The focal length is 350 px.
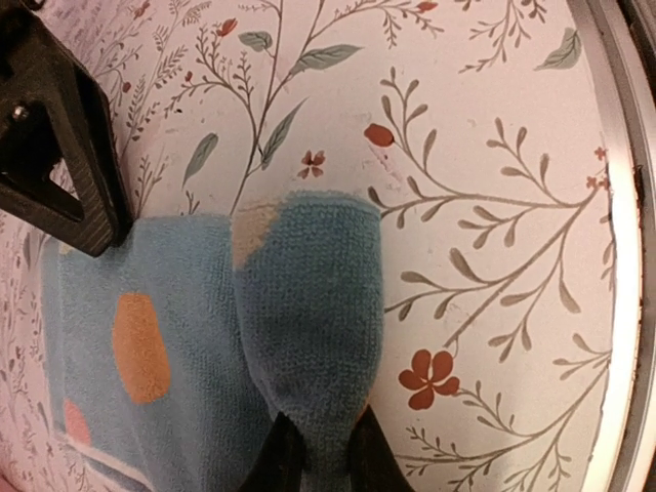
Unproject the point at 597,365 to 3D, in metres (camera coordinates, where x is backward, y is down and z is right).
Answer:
(-0.077, 0.036, 0.080)

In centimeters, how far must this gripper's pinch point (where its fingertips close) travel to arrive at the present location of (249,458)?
3.2

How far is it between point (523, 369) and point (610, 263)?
0.041 meters

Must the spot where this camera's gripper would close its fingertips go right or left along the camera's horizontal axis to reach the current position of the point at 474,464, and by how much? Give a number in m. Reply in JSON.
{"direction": "right", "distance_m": 0.045}

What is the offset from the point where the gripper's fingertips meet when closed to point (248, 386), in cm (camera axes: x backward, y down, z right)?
(-0.7, -0.6, -2.4)

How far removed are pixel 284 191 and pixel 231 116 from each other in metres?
0.046

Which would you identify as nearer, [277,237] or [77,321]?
[277,237]

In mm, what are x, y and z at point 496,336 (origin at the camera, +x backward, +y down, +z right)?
(-90, 28, 50)

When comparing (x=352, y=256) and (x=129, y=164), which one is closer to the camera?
(x=352, y=256)

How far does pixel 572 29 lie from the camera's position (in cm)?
8.9

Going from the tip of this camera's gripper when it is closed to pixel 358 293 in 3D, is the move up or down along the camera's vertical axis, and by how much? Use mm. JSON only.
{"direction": "up", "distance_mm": 39}

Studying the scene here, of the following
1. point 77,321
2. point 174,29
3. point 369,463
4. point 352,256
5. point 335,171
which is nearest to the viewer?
point 369,463

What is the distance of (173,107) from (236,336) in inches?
4.73

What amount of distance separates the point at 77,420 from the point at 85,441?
12 mm

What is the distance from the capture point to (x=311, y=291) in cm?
8.2

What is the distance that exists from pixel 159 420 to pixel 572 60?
0.671ft

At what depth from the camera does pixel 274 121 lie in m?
0.130

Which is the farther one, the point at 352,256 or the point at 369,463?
the point at 352,256

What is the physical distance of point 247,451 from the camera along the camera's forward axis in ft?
0.321

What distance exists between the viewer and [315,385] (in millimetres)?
76

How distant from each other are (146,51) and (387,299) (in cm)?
20.5

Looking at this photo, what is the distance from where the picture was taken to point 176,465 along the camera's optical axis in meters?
0.110

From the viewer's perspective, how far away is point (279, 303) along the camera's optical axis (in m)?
0.083

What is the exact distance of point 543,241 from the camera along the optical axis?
0.089 meters

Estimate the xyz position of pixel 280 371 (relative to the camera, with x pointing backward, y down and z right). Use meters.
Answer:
(-0.081, 0.032, -0.011)

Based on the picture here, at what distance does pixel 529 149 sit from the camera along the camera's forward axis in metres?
0.093

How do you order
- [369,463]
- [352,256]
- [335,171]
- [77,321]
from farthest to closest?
[77,321], [335,171], [352,256], [369,463]
